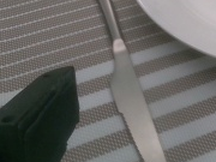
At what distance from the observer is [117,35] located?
21.2 centimetres

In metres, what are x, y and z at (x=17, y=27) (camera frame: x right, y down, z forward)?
(-0.076, -0.047, 0.238)

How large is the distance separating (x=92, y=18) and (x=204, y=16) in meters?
0.096

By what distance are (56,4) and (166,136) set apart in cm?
15.4

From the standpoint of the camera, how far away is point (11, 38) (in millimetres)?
233

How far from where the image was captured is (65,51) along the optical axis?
218mm

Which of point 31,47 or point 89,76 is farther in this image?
point 31,47

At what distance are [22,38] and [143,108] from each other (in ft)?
0.394

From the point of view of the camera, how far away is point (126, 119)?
17.8 centimetres

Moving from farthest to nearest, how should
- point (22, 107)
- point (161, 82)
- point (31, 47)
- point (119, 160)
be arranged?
point (31, 47) → point (161, 82) → point (119, 160) → point (22, 107)

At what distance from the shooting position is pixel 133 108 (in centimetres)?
18.1

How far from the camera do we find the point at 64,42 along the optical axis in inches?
8.73

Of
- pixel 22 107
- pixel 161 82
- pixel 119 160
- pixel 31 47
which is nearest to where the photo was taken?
pixel 22 107

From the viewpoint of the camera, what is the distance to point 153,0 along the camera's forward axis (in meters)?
0.188

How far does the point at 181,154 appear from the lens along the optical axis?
163 mm

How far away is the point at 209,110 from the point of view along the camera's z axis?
173 mm

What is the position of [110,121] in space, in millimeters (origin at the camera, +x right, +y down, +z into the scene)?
(3, 27, 182)

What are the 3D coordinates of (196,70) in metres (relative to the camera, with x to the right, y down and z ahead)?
(0.067, -0.008, 0.189)

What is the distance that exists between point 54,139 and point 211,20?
17.1 centimetres

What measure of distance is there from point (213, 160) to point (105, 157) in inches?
2.68

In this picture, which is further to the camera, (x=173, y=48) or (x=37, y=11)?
(x=37, y=11)

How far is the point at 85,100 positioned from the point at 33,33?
8.2 centimetres
